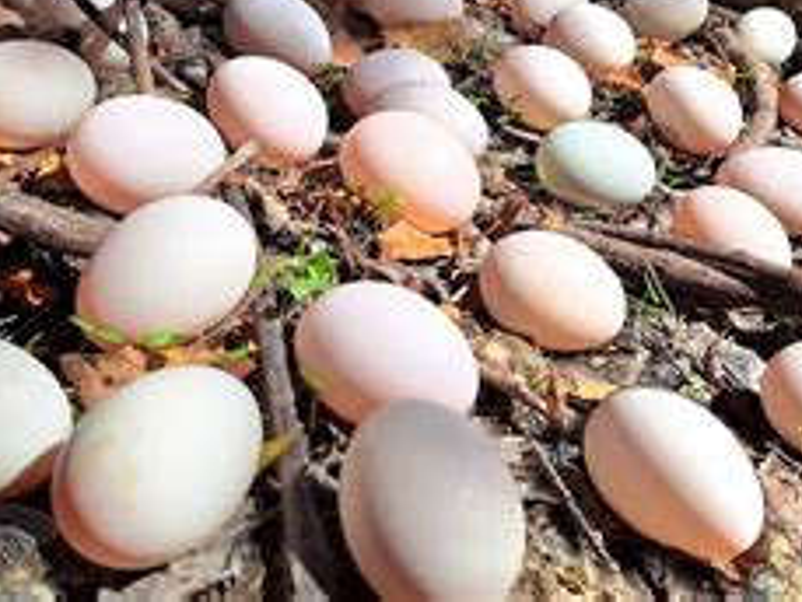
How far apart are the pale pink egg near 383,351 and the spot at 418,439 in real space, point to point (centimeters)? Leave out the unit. 5.3
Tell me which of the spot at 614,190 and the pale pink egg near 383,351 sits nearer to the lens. pale pink egg near 383,351
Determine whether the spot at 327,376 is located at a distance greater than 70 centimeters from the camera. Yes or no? No
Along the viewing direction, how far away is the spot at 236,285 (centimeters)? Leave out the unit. 61.5
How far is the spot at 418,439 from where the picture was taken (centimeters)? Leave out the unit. 54.3
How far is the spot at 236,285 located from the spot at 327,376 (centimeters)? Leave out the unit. 4.7
